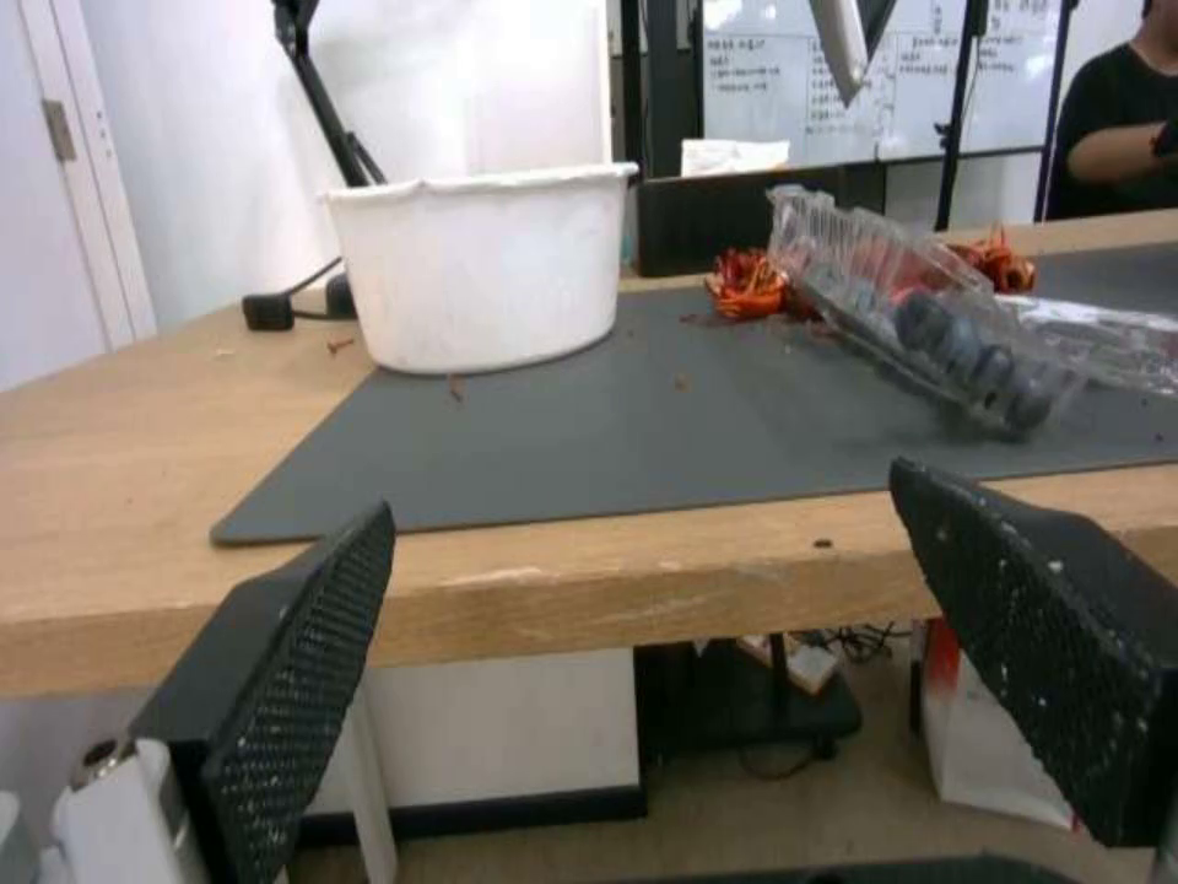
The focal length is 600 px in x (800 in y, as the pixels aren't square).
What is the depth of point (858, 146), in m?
2.46
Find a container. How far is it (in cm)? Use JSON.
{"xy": [488, 271], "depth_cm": 36.1}
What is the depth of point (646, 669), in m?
1.26
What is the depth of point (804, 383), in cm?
32.4
